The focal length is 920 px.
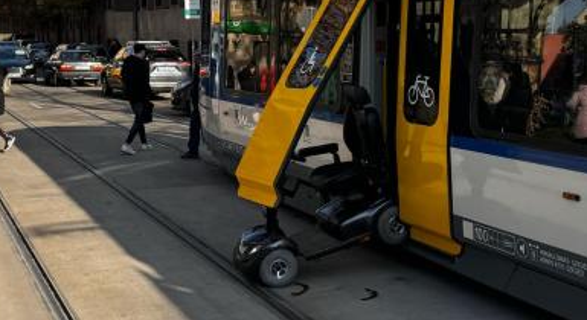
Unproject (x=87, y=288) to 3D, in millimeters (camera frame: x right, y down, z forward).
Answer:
(-1621, 1012, 7233)

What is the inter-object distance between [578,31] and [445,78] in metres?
1.29

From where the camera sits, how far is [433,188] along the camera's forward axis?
6.67m

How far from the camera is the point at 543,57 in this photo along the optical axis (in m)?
5.64

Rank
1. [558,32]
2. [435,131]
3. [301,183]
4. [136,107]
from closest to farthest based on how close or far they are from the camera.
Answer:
[558,32], [435,131], [301,183], [136,107]

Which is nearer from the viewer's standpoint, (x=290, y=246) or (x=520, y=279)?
(x=520, y=279)

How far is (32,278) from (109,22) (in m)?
45.6

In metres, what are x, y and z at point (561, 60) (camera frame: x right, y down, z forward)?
(1.60, -0.60, 5.49)

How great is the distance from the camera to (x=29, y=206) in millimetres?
10625

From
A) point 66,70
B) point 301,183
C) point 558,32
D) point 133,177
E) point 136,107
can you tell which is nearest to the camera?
point 558,32

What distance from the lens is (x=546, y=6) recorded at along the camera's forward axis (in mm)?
5599

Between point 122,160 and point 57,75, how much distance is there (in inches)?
913

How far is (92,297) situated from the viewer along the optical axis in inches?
275

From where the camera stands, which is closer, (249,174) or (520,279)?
(520,279)

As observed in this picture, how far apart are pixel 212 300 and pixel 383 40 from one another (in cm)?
257

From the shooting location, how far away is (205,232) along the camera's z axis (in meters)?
9.05

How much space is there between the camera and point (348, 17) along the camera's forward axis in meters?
6.95

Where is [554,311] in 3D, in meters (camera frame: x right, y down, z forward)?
(1.58, 0.92, 5.65)

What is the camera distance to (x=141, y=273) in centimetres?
763

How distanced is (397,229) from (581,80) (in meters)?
2.22

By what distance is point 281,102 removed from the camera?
24.3 ft

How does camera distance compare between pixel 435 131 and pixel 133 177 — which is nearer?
pixel 435 131

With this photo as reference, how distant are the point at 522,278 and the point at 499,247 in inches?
10.1
